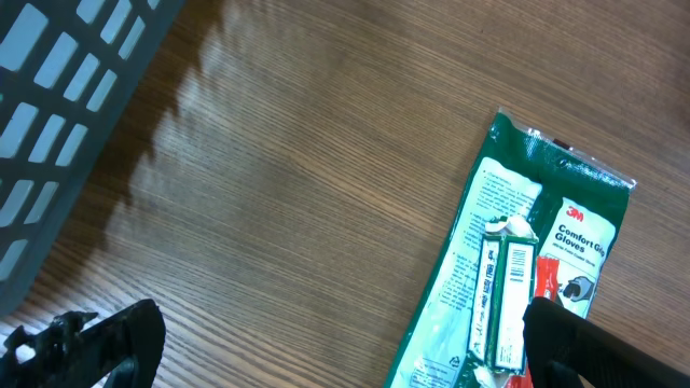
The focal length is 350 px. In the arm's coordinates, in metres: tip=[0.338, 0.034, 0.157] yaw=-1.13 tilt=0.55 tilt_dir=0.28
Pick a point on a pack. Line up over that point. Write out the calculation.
Pack: pixel (537, 182)
Spot straight below the gripper: (322, 259)
Error right in the image ≈ 0.167 m
Error up in the image ≈ 0.062 m
Image right, in the arm's axes = (cos(yaw), sin(yaw)) = (cos(-1.13), sin(-1.13)) = (0.427, -0.904)
Image up, in the arm's axes = (-sin(yaw), cos(yaw)) = (0.904, 0.427)
Move = error right × image right + error up × image up = 0.167 × (0.427, -0.904) + 0.062 × (0.904, 0.427) = (0.127, -0.124) m
Goal = tip + move = (0.338, 0.034) + (0.127, -0.124) = (0.465, -0.090) m
Length of the move = √(0.127² + (-0.124)²) = 0.177 m
Lined up before moving (within 0.02 m)? 0.177 ≥ 0.02, so no
